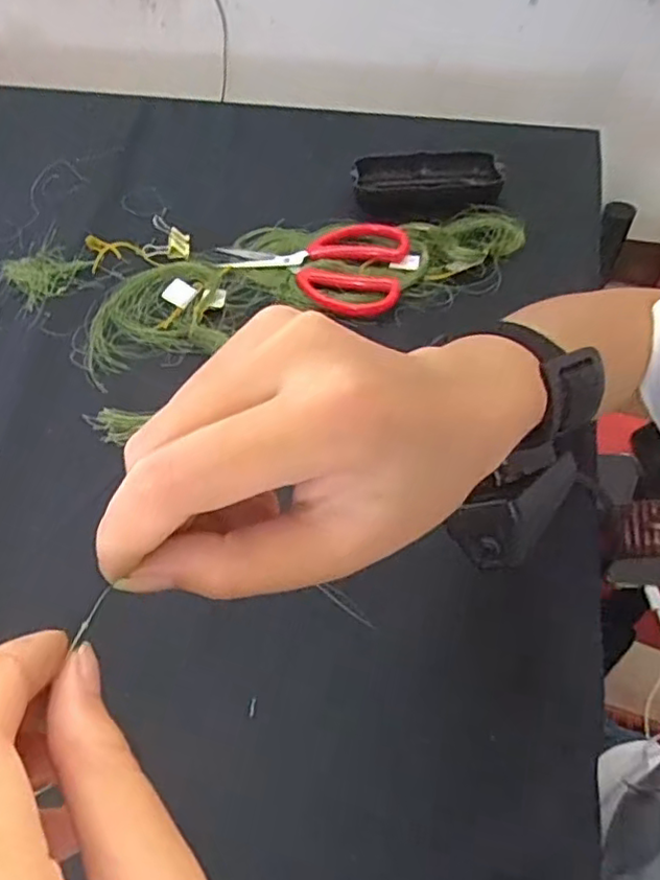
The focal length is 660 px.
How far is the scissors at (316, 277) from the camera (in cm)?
47.9
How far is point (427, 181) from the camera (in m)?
0.499
